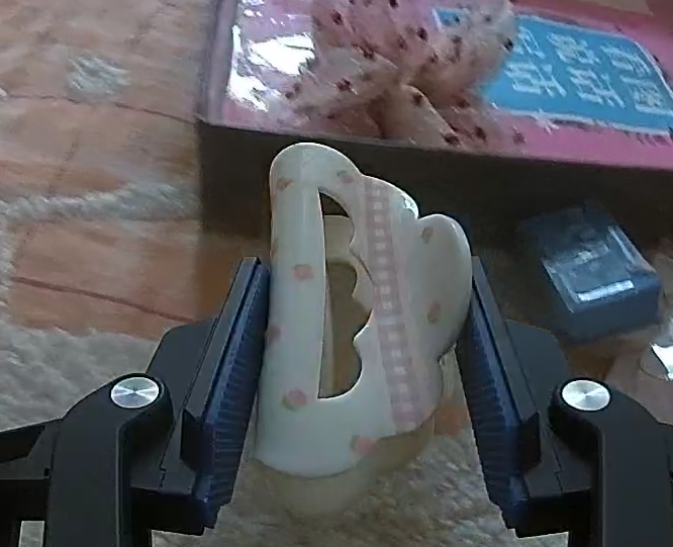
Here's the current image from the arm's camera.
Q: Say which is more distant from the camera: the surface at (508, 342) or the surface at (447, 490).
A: The surface at (447, 490).
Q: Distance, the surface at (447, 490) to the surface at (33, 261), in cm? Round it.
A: Approximately 12 cm.
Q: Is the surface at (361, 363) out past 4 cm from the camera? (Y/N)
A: Y.
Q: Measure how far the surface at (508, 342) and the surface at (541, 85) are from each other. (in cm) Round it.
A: Approximately 19 cm.
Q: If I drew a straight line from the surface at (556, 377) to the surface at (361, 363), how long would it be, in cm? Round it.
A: Approximately 3 cm.
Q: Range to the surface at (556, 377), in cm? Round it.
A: Approximately 9 cm.
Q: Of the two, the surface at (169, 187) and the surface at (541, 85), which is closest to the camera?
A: The surface at (169, 187).
